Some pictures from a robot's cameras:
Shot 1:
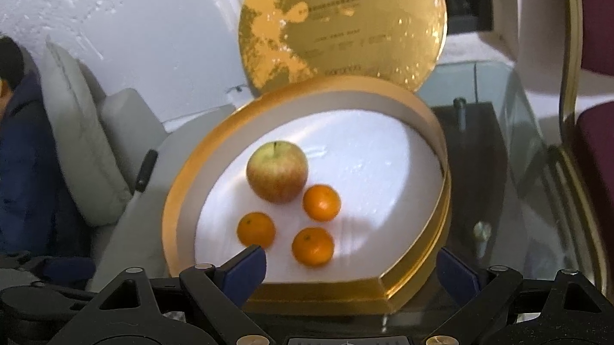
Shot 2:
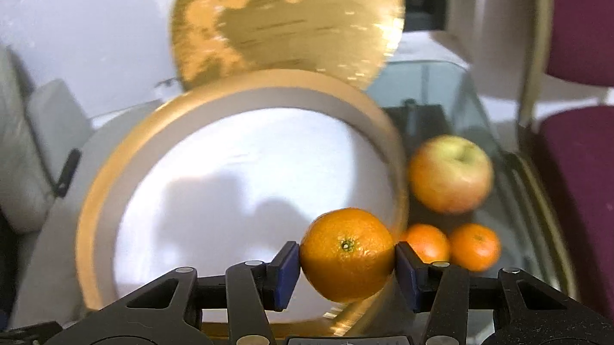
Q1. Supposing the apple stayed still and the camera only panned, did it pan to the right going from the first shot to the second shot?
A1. no

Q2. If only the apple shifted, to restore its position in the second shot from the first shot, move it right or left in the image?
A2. right

